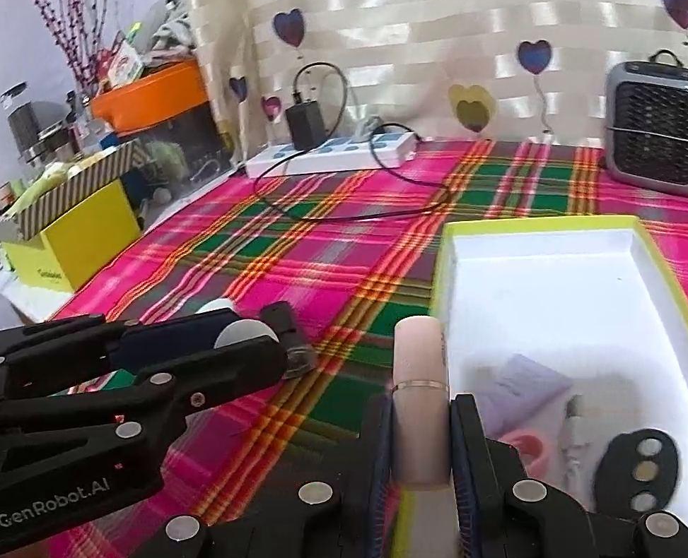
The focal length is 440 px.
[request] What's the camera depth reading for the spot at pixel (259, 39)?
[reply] 0.633 m.
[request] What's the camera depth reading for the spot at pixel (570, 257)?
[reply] 0.301 m.
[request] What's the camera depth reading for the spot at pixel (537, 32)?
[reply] 0.423 m.
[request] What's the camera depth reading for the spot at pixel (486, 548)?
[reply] 0.062 m.
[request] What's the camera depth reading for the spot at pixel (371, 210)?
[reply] 0.456 m.
